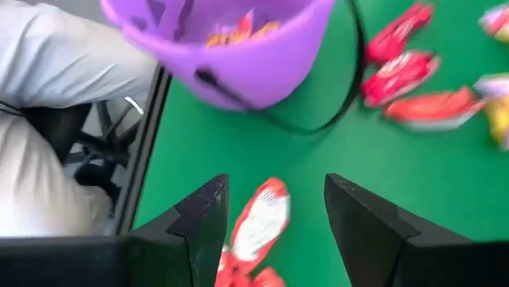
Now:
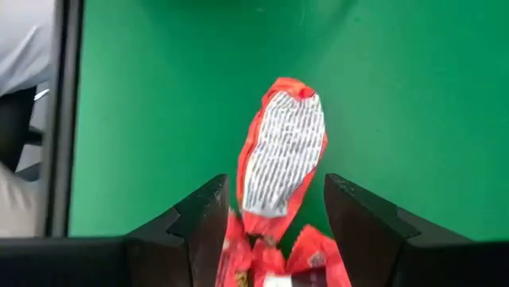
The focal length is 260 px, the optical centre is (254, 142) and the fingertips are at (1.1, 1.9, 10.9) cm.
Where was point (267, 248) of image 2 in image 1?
[241, 276]
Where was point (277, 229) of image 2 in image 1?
[249, 266]
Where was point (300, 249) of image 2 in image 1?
[259, 279]
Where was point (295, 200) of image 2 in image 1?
[262, 253]
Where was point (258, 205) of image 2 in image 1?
[242, 251]
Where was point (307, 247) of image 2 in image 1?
[265, 279]
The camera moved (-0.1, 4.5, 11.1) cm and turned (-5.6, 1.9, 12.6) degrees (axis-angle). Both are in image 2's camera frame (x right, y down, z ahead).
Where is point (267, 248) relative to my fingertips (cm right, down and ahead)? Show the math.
In image 1: (241, 276)
Lens distortion: small
Corrected for the turn = (241, 276) rotated by (5.6, -1.9, -12.6) degrees = (259, 246)
Parallax in x = 259 − 267 = -8 px, too small to triangulate
Depth ≈ 12.4 cm
Right of the camera = (x − centre x) × depth / focal length = (267 − 254) × 12.4 / 260 = 0.6 cm
Down from the camera = (y − centre y) × depth / focal length = (248 − 142) × 12.4 / 260 = 5.1 cm
Offset = (right, down, depth) − fingertips = (0.6, 5.1, 12.4) − (1.1, 1.9, 10.9) = (-0.5, 3.2, 1.5) cm
If I closed now, would that point be between the fingertips? no
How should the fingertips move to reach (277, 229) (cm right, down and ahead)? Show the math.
In image 1: (249, 266)
Lens distortion: small, but the shift is too small to rely on once the turn is undone
Depth ≈ 12.2 cm
Right of the camera = (x − centre x) × depth / focal length = (277 − 254) × 12.2 / 260 = 1.1 cm
Down from the camera = (y − centre y) × depth / focal length = (229 − 142) × 12.2 / 260 = 4.1 cm
Offset = (right, down, depth) − fingertips = (1.1, 4.1, 12.2) − (1.1, 1.9, 10.9) = (0.0, 2.2, 1.3) cm
If I closed now, would that point be between the fingertips? no
